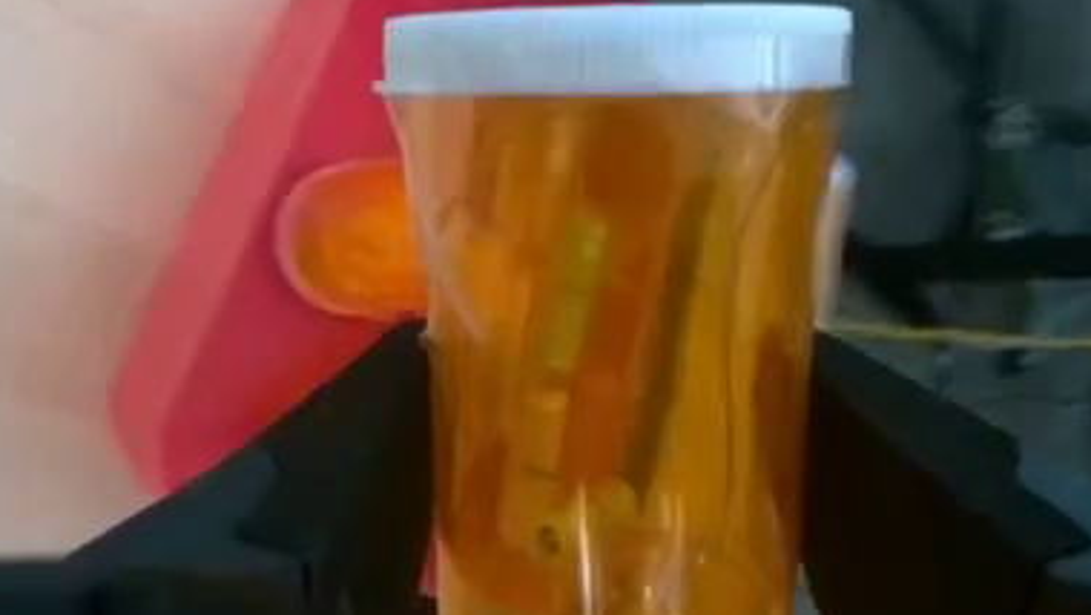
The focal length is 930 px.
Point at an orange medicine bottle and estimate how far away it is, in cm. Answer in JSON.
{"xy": [612, 366], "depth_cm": 8.0}
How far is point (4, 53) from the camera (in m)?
0.235
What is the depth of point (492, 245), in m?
0.083
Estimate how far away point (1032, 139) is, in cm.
236.0
